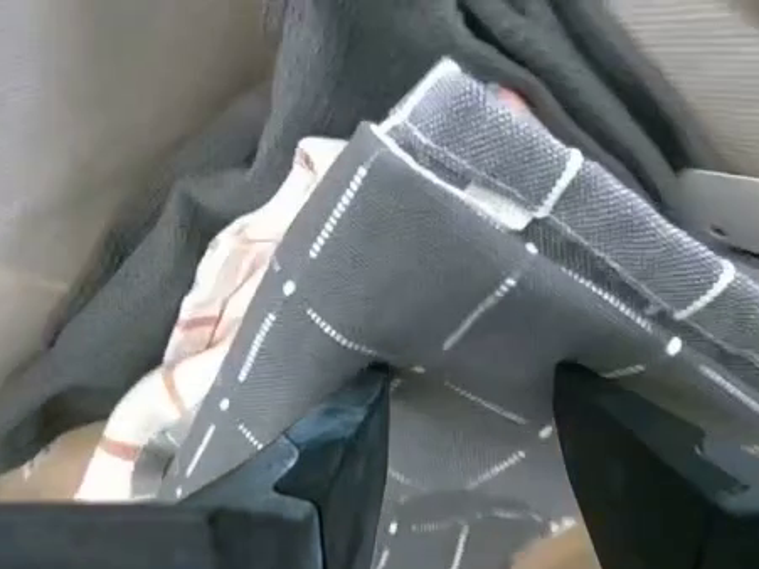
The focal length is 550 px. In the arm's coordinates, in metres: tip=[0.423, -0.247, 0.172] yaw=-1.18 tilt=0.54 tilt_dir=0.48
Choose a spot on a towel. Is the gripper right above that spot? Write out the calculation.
Towel: at (554, 288)
Spot straight below the gripper: (466, 396)
Error right in the image ≈ 0.014 m
Error up in the image ≈ 0.019 m
Image right, in the arm's axes = (cos(yaw), sin(yaw)) = (cos(-1.18), sin(-1.18)) = (0.381, -0.925)
Image up, in the arm's axes = (-sin(yaw), cos(yaw)) = (0.925, 0.381)
Move = error right × image right + error up × image up = 0.014 × (0.381, -0.925) + 0.019 × (0.925, 0.381) = (0.023, -0.006) m
New position = tip + move = (0.423, -0.247) + (0.023, -0.006) = (0.446, -0.253) m
Length of the move = √(0.023² + (-0.006)²) = 0.024 m
Lined up (within 0.02 m)? 0.024 ≥ 0.02, so no
